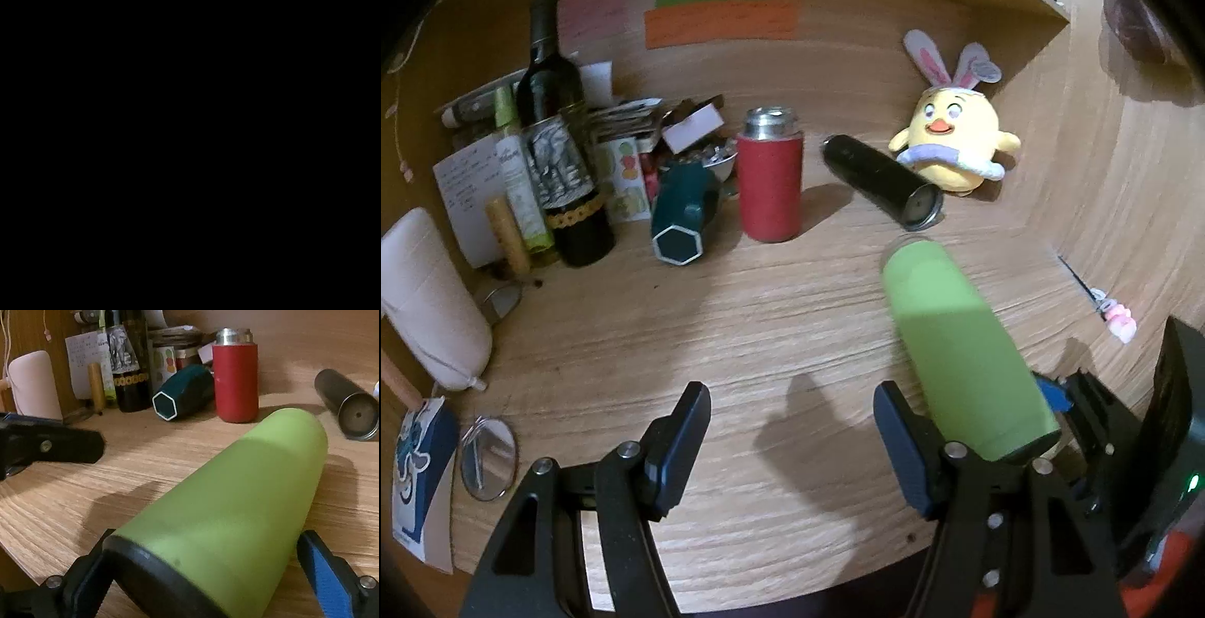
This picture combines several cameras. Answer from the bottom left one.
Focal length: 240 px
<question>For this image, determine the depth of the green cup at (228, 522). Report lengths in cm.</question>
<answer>Estimated at 7.3 cm.</answer>
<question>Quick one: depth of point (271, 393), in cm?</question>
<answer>The depth is 45.0 cm.</answer>
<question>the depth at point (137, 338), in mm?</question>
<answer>That's 363 mm.</answer>
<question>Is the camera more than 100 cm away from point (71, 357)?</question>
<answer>No.</answer>
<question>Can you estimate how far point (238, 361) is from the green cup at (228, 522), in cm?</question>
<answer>My estimate is 25.3 cm.</answer>
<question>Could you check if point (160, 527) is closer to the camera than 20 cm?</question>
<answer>Yes.</answer>
